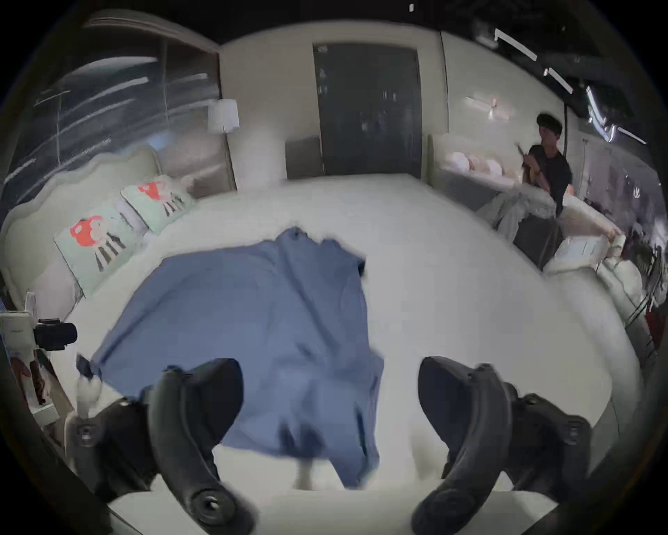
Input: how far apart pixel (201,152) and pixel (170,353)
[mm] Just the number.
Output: 2513
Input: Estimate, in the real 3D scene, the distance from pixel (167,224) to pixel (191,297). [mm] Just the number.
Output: 879
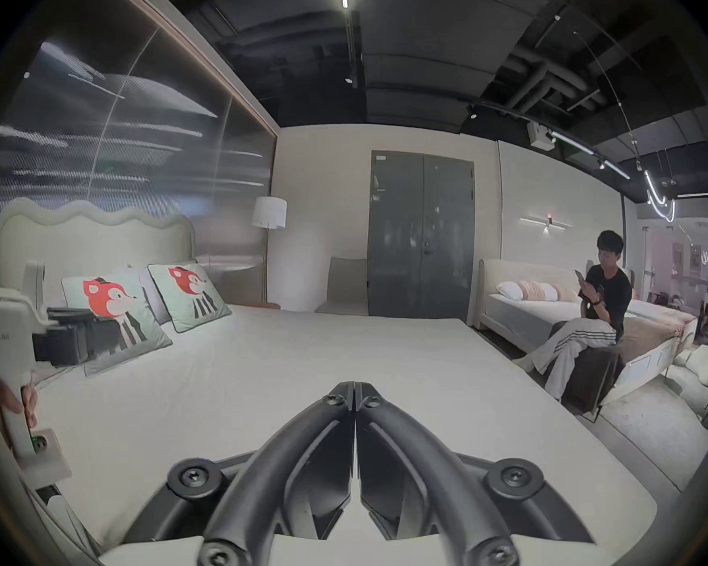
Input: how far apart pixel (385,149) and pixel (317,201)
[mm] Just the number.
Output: 1186
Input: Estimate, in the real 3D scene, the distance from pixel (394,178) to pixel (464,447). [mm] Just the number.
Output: 3009
